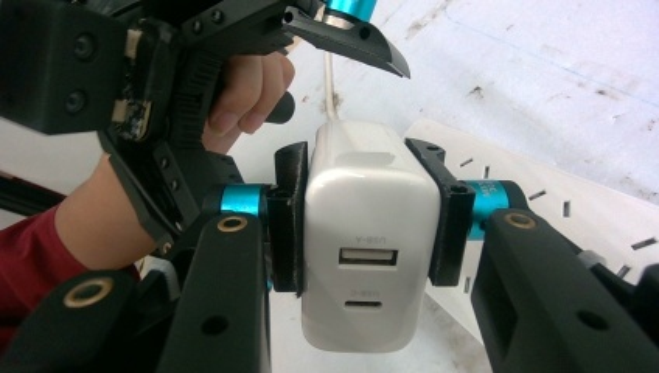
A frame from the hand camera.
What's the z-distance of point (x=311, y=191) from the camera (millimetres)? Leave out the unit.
81

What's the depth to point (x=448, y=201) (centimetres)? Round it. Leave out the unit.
8

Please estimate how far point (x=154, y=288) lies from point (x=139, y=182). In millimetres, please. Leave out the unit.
91

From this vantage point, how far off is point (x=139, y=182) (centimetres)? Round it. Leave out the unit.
14

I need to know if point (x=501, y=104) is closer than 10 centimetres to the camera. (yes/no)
no

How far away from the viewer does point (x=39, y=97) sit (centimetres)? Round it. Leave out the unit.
11

